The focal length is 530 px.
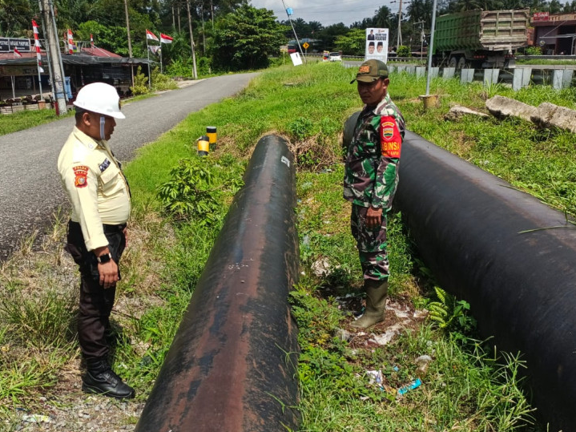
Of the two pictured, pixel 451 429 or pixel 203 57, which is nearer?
pixel 451 429

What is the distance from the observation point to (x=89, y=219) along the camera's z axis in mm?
2541

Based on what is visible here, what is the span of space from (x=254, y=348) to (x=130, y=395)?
1.05 meters

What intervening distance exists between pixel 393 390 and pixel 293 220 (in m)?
1.81

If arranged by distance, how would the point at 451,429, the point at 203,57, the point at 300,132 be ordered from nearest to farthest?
the point at 451,429
the point at 300,132
the point at 203,57

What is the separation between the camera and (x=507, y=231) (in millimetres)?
2988

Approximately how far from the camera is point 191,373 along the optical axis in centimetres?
215

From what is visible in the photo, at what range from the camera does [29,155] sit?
9651 mm

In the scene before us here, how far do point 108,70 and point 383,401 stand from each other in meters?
32.5

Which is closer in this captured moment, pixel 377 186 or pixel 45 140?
pixel 377 186

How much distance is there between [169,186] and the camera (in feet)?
19.1

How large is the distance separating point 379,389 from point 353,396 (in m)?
0.18

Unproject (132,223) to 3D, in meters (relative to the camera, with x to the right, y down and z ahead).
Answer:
(-1.61, 0.07, 5.44)

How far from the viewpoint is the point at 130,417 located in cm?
283

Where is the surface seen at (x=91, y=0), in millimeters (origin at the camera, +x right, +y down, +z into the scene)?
(-18981, -20830, 50335)

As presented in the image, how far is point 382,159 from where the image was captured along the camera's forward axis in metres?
3.29

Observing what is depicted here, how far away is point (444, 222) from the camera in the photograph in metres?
3.67

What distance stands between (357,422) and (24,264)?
3.24 meters

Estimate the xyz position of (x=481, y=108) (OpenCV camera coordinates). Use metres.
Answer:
(3.57, -1.98, 9.95)

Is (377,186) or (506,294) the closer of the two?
(506,294)

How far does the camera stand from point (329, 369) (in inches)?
116

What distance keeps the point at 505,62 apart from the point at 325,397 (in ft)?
65.6

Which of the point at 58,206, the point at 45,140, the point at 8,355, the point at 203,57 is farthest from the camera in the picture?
the point at 203,57
